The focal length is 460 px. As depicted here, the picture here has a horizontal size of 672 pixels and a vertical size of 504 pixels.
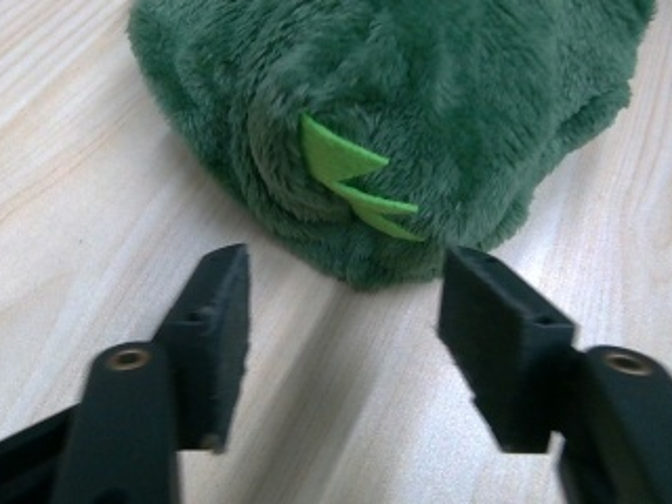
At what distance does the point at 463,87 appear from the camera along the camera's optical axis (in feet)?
0.379

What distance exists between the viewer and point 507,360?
0.077m

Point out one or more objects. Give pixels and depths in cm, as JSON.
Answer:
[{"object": "plush toy", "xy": [406, 116], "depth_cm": 11.5}]

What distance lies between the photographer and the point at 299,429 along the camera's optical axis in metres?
0.125

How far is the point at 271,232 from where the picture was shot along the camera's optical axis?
0.477ft

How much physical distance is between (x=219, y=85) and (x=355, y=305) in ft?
0.246

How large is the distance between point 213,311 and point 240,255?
0.94 inches

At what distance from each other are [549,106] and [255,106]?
0.249 feet

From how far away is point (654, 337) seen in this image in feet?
0.501

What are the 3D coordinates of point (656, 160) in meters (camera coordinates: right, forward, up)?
(0.124, 0.184, 0.035)

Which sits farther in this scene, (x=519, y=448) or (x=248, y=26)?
(x=248, y=26)

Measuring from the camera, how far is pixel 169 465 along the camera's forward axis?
4.8cm

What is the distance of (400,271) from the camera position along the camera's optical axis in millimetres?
139

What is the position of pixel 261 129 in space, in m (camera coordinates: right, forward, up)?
(-0.019, 0.116, 0.031)

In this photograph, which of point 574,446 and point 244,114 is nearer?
point 574,446

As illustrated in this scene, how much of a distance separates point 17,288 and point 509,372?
0.434 feet

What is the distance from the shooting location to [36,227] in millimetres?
135

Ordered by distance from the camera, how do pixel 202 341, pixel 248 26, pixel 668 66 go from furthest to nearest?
pixel 668 66 → pixel 248 26 → pixel 202 341
